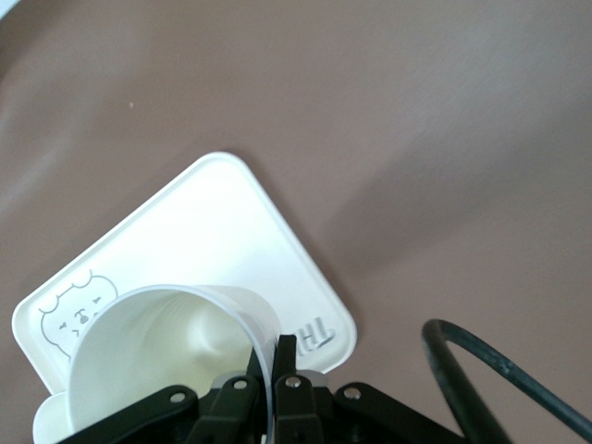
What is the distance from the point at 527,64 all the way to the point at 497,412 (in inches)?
11.36

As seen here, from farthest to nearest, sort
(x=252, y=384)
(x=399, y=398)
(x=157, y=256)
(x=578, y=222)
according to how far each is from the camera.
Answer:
(x=157, y=256) > (x=399, y=398) > (x=578, y=222) > (x=252, y=384)

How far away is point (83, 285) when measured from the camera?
1.165 feet

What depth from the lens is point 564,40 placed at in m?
0.275

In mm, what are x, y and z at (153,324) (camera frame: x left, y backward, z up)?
(70, -171, -48)

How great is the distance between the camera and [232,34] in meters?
0.320

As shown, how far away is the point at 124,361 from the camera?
6.06 inches

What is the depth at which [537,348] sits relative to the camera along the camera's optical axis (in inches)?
11.59

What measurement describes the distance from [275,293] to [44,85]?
31.0 centimetres

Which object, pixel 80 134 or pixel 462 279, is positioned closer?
pixel 462 279

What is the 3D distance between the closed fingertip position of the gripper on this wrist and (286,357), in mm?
27

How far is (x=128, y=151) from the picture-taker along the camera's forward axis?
0.346m

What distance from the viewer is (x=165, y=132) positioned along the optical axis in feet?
1.111

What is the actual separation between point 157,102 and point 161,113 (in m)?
0.011

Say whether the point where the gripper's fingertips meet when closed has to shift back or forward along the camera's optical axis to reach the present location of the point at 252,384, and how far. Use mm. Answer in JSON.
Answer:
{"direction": "back", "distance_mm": 46}

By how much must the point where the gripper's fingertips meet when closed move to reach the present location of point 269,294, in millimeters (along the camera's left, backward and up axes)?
(15, -164, -5)

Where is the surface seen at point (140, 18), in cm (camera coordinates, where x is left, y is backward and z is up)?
(14.8, -33.3, 19.3)

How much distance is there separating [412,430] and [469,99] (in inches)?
10.80

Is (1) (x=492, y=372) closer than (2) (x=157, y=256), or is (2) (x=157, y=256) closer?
(1) (x=492, y=372)

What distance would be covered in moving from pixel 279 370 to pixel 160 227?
24.9 cm

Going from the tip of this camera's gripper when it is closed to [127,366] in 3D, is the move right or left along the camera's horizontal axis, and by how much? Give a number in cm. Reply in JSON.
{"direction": "left", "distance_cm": 6.4}

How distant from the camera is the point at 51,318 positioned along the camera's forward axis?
0.364m

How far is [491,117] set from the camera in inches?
11.34

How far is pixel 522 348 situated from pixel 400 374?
0.102 meters

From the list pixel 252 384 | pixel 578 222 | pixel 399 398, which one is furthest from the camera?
pixel 399 398

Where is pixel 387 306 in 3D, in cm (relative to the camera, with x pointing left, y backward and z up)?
(-7.8, -31.5, -7.3)

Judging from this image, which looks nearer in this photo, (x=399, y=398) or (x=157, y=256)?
(x=399, y=398)
